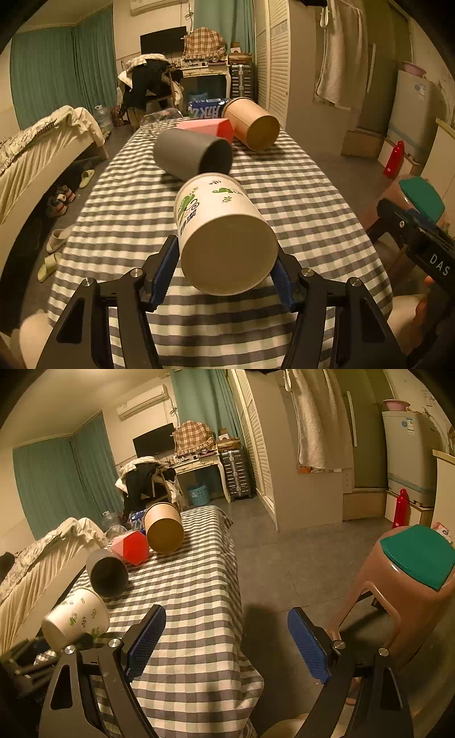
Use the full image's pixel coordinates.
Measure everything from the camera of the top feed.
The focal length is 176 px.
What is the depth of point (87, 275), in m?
0.135
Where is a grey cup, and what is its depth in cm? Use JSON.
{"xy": [193, 156], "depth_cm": 19.1}
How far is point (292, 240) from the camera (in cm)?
16.9
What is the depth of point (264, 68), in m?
1.643
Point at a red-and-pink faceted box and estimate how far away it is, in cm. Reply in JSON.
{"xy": [210, 129], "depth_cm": 26.1}
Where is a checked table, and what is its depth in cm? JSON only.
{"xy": [298, 193], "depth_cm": 22.2}
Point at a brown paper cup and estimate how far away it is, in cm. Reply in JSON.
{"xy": [251, 128], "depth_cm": 26.9}
